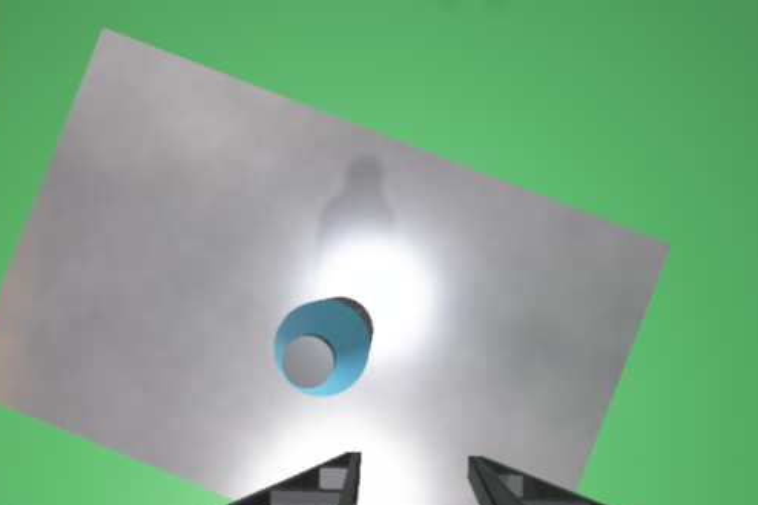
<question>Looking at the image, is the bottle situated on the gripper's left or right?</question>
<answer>left</answer>
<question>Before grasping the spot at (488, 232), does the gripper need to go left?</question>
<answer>no</answer>
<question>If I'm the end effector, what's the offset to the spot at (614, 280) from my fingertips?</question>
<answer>right 0.215 metres, then up 0.046 metres, then forward 0.335 metres</answer>
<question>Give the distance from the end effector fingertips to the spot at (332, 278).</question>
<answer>0.346 metres</answer>
